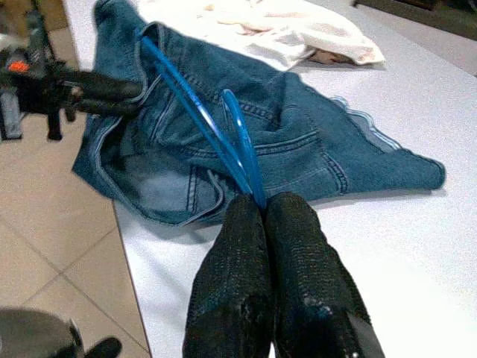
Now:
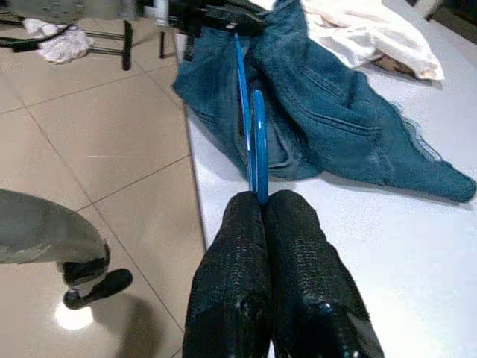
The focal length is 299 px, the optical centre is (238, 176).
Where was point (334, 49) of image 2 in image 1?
[263, 55]
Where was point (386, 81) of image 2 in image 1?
[326, 75]
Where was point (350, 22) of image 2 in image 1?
[272, 24]
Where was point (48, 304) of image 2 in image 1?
out of view
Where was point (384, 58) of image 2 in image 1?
[318, 52]
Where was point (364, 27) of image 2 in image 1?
[287, 27]
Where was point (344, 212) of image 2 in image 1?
hidden
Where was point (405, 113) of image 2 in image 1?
[352, 105]
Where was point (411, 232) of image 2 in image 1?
[387, 241]
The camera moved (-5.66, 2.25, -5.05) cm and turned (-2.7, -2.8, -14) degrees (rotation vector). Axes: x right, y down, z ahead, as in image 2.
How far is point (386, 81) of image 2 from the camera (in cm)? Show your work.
Same point in image 1: (326, 75)
Lens distortion: small
Without the rotation = (326, 75) rotated by (2.7, 2.8, 14) degrees = (368, 84)
Disparity in x = 368 - 386 = -18 px
Pixels from centre = 368 - 238 = 130 px
Depth = (focal length * move right - pixels from centre * move ahead) / disparity = (299 * (-5.66) - 130 * (-5.05)) / (-18) = (-1692.34 - (-656.5)) / (-18) = -1035.84 / (-18) = 57.5 cm
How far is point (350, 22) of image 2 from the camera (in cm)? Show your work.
Same point in image 1: (272, 24)
Lens distortion: small
Without the rotation = (272, 24) rotated by (2.7, 2.8, 14) degrees = (327, 19)
Disparity in x = 327 - 350 = -23 px
Pixels from centre = 327 - 238 = 89 px
Depth = (focal length * move right - pixels from centre * move ahead) / disparity = (299 * (-5.66) - 89 * (-5.05)) / (-23) = (-1692.34 - (-449.45)) / (-23) = -1242.89 / (-23) = 54.0 cm
